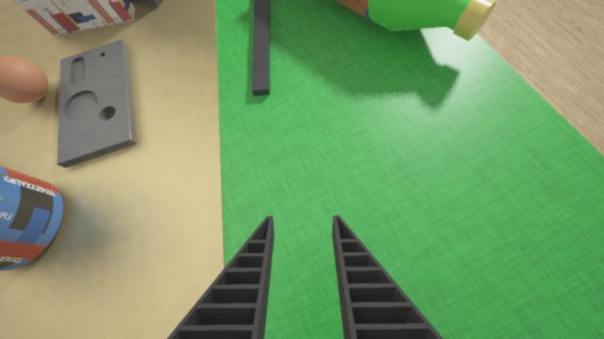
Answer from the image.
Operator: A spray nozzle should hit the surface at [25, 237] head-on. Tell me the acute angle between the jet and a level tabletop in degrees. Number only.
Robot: 0
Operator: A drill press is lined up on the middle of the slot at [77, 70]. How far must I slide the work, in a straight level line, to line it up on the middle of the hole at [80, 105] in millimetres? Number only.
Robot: 45
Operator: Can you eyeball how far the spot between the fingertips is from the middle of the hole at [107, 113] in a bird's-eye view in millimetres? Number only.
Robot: 218
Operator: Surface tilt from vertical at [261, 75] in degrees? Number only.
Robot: 90
